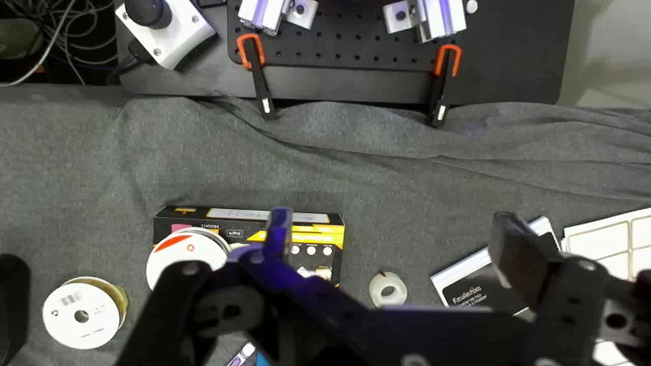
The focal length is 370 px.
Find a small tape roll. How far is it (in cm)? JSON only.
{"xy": [385, 281], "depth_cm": 55.8}
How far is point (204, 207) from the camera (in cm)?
52.6
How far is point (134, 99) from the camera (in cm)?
49.7
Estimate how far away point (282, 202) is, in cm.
53.6
